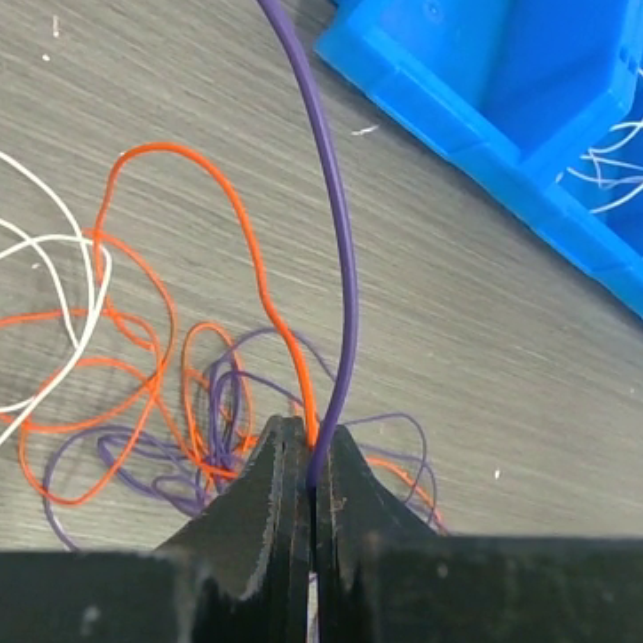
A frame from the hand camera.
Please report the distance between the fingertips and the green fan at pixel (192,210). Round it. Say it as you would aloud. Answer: no green fan visible
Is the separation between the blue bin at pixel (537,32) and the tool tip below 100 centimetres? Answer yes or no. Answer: yes
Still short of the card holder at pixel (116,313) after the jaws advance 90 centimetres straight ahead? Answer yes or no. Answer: can't see any card holder
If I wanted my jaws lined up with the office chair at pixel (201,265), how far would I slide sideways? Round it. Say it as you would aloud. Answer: no office chair in view
